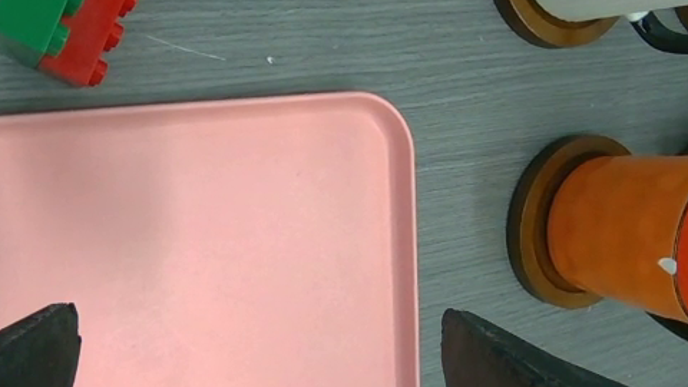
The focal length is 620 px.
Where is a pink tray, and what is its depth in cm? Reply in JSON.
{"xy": [211, 218], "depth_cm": 29.9}
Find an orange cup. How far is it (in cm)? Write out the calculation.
Pixel: (662, 221)
Opposite edges: (643, 308), (686, 156)
Size in the image = √((686 - 643)² + (308 - 156)²) = 158 px
Physical size ≈ 8.0 cm
Depth = focal length · physical size / size in the image = 620 · 8.0 / 158 = 31.4 cm
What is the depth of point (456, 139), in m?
0.35
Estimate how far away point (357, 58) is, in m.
0.32
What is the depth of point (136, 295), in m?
0.29
